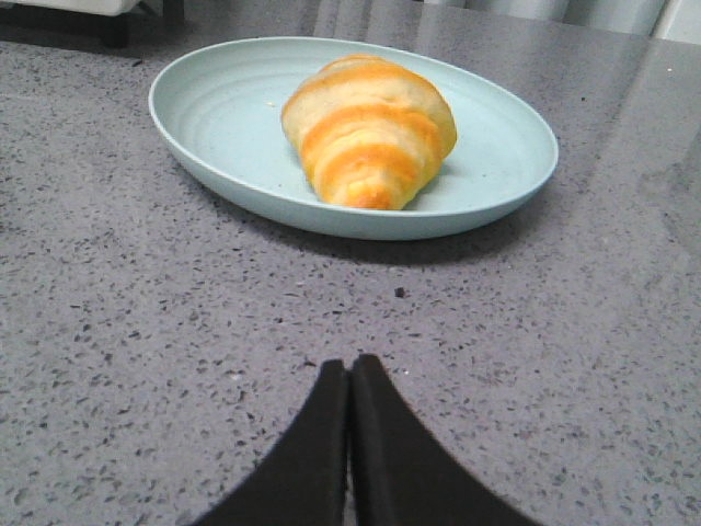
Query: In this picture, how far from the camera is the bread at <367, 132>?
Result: 230 millimeters.
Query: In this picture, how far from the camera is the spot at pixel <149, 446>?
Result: 145 millimeters.
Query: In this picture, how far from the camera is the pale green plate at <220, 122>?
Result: 293 millimeters.
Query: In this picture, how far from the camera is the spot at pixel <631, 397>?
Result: 184 millimeters.
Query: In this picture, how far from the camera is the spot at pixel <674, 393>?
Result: 188 millimeters.
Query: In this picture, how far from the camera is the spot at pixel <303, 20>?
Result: 495 millimeters.
